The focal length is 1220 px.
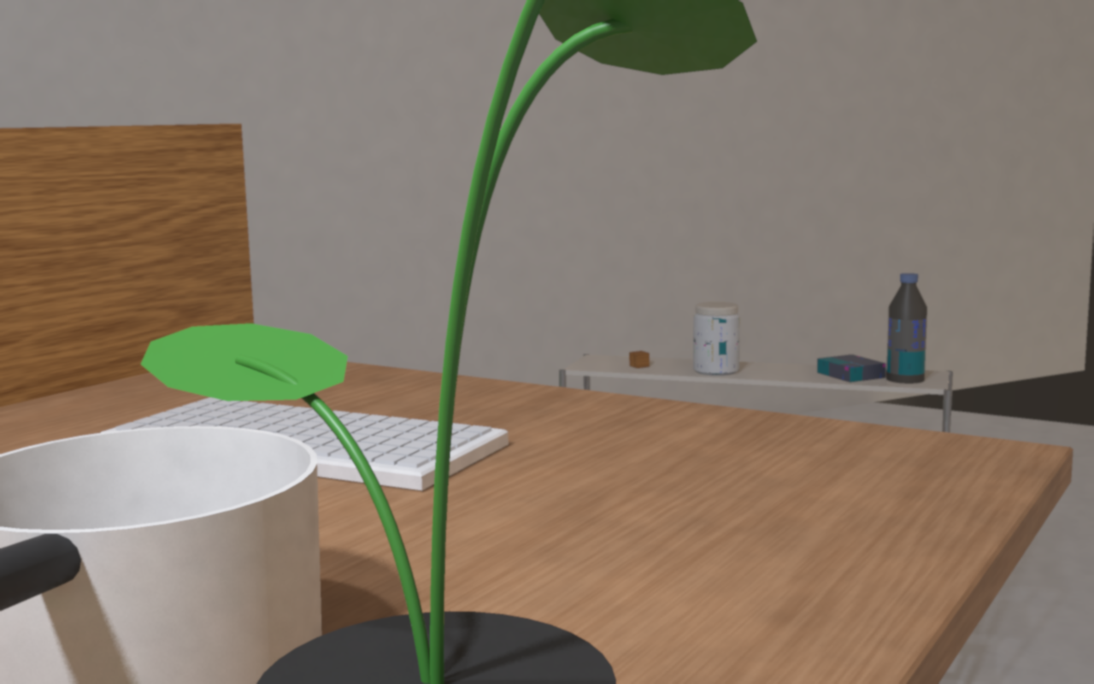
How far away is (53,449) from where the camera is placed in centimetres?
62.7

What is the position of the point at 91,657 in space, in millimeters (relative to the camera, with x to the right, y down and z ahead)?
(-187, 129, 499)

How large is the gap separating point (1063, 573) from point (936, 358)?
6.689 feet

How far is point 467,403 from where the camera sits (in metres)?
1.11

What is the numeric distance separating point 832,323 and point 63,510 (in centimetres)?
433.6

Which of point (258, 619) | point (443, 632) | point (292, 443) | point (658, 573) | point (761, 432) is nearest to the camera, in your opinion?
point (443, 632)

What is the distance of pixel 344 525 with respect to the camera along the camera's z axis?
781 millimetres

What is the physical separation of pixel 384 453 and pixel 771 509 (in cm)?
28.2

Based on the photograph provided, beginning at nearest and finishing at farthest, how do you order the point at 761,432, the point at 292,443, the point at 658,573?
the point at 292,443, the point at 658,573, the point at 761,432

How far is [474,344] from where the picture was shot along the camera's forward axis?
13.379 ft

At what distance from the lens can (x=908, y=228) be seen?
4.84 metres

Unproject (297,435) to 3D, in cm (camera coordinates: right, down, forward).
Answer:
(-19.3, 7.2, 93.9)

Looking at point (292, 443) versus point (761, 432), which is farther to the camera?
point (761, 432)

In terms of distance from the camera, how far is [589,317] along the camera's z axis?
4.26 m

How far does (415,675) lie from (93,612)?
0.20 meters

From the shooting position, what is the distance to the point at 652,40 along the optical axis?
0.30 metres

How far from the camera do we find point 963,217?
496.3 centimetres

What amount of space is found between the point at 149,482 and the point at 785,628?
0.34m

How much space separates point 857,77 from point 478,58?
5.121 feet

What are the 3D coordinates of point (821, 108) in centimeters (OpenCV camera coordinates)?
(102.9, -87.5, 456.2)

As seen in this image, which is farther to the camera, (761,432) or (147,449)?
(761,432)

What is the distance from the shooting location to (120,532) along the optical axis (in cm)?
49.1

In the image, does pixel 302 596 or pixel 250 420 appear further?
pixel 250 420
